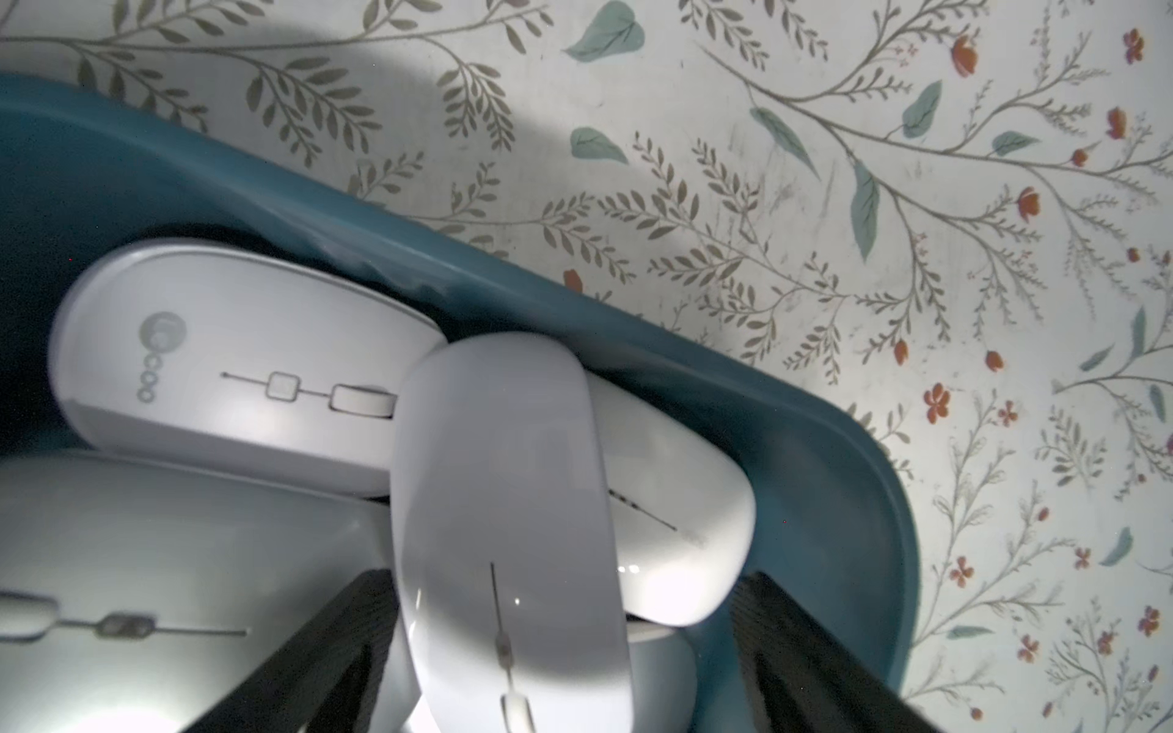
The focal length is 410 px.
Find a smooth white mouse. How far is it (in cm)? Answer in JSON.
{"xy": [507, 495], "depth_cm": 9.5}
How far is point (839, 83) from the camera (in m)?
0.18
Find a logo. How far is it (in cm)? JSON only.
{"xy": [163, 331], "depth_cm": 9.8}
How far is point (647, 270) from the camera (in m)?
0.16
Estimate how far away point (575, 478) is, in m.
0.10
